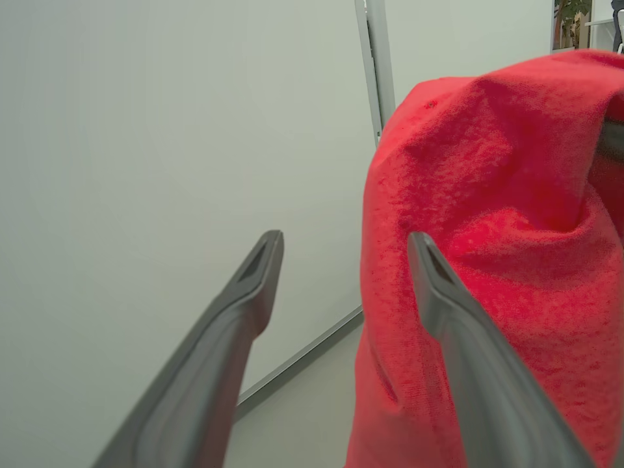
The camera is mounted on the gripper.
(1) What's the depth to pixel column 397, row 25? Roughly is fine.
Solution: Around 0.67 meters.
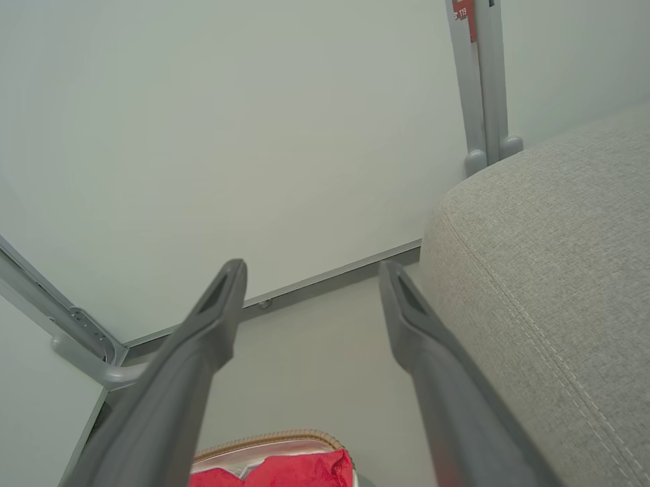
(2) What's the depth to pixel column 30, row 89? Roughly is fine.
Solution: Around 0.49 meters.
